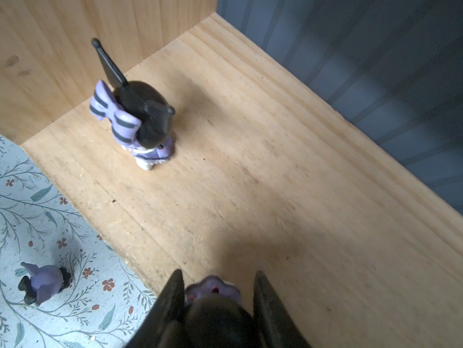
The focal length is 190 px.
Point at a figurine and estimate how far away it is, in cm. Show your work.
Position in the image: (136, 108)
Edge pixels: (108, 119), (147, 84)
Apparent size = √((147 - 108)² + (119 - 84)²) = 52 px
Physical size ≈ 2.7 cm
Distance from the camera = focal length · physical size / apparent size = 190 · 2.7 / 52 = 9.9 cm
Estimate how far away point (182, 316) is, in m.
0.071
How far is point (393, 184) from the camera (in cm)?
16.4
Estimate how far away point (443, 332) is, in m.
0.132
